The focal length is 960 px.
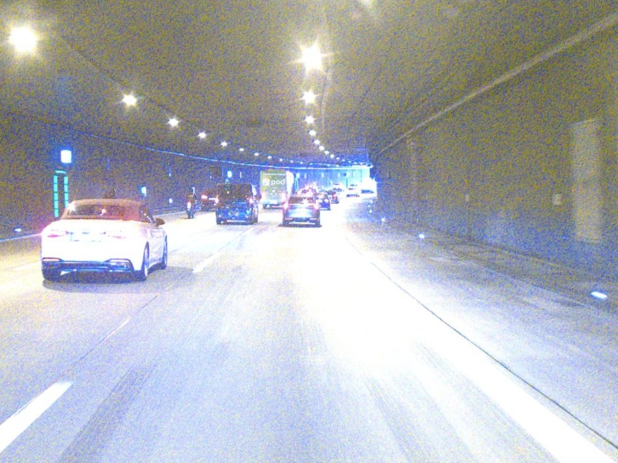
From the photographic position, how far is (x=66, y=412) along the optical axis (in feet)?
22.4

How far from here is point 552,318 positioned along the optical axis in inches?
502

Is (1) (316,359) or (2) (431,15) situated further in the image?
(2) (431,15)

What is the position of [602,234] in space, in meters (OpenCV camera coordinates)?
(5.08, 0.05, 16.71)

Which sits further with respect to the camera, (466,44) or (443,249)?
(443,249)

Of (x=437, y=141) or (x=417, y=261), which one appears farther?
(x=437, y=141)

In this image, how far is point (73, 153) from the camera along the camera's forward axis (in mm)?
46102

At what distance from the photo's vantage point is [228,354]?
9.43 m

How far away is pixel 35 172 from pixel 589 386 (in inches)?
1358

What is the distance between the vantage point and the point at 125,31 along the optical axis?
23.9 metres

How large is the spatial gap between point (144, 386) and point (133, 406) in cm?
70

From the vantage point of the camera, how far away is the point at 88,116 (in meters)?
43.5

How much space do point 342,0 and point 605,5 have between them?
7323mm

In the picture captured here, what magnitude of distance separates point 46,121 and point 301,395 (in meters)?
35.7

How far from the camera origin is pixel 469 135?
1126 inches

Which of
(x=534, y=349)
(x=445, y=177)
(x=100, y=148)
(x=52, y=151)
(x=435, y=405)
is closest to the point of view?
(x=435, y=405)

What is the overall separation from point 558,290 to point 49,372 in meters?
10.1

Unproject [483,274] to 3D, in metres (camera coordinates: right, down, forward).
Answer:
(3.58, 0.84, 19.79)

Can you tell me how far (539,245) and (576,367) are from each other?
12.2 metres

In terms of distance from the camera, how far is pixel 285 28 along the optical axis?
2402 cm

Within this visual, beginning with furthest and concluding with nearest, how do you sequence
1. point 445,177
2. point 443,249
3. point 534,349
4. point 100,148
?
point 100,148, point 445,177, point 443,249, point 534,349

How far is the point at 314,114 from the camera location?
149 ft

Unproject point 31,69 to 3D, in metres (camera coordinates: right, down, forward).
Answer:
(-7.95, -4.43, 27.20)
